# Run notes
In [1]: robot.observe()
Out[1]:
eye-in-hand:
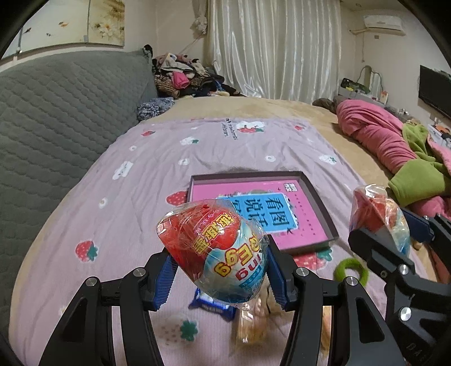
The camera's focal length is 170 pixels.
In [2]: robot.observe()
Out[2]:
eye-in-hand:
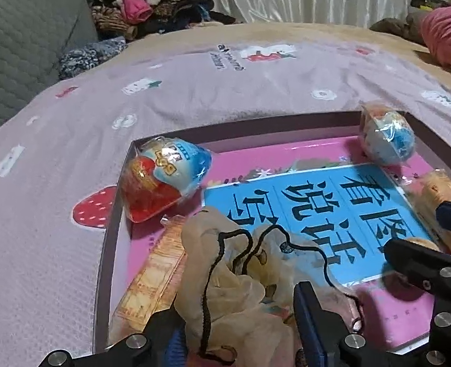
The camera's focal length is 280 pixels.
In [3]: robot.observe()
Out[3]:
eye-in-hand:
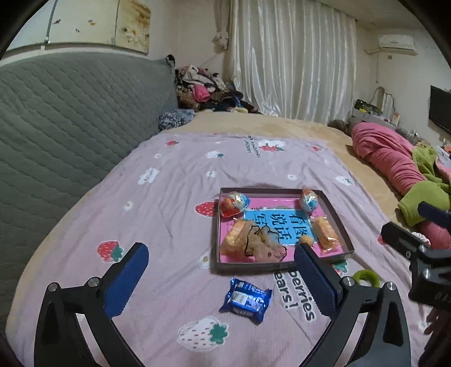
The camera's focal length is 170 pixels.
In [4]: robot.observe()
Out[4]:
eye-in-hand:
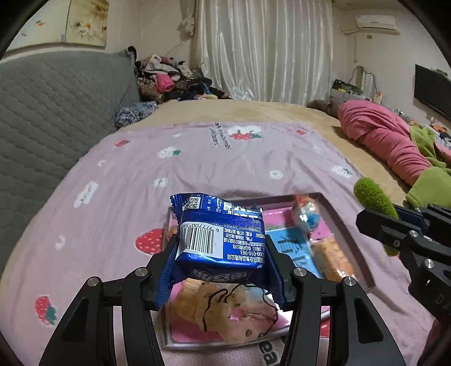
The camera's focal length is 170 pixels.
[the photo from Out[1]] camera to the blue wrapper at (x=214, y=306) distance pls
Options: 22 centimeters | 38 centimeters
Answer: 22 centimeters
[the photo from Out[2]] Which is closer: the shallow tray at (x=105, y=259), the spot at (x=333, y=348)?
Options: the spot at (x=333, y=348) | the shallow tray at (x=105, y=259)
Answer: the spot at (x=333, y=348)
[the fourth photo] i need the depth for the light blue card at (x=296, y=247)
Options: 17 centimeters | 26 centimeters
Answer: 26 centimeters
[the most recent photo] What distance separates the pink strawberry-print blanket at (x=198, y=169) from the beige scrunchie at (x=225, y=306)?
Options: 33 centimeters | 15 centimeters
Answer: 33 centimeters
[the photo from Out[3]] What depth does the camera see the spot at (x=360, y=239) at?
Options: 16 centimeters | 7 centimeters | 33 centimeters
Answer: 33 centimeters
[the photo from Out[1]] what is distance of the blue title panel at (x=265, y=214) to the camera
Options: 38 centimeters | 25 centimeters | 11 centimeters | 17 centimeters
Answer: 38 centimeters
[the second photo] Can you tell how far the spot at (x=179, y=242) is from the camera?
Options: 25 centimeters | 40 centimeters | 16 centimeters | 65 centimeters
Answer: 16 centimeters
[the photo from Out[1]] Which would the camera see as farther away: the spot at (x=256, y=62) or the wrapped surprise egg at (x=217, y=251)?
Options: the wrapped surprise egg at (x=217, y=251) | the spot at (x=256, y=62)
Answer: the spot at (x=256, y=62)
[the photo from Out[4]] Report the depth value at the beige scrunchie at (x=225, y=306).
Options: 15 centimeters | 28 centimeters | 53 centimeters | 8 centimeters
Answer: 15 centimeters
